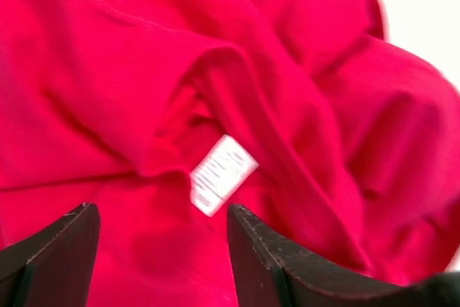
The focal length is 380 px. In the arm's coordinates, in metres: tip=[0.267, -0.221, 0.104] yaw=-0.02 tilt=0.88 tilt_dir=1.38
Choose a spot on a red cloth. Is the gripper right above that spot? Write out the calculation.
Red cloth: pixel (58, 71)
Spot straight below the gripper: (143, 195)
Error right in the picture ≈ -0.041 m
Error up in the picture ≈ 0.061 m
Picture right, in the arm's axes = (cos(yaw), sin(yaw)) = (cos(-0.02), sin(-0.02)) = (1.000, -0.020)
Picture up, in the arm's axes = (-sin(yaw), cos(yaw)) = (0.020, 1.000)
Move = error right × picture right + error up × picture up = -0.041 × (1.000, -0.020) + 0.061 × (0.020, 1.000) = (-0.040, 0.062) m
New position = tip + move = (0.267, -0.221) + (-0.040, 0.062) = (0.227, -0.159) m
Distance to move = √((-0.040)² + 0.062²) = 0.074 m
Lined up (within 0.02 m)? 0.074 ≥ 0.02, so no
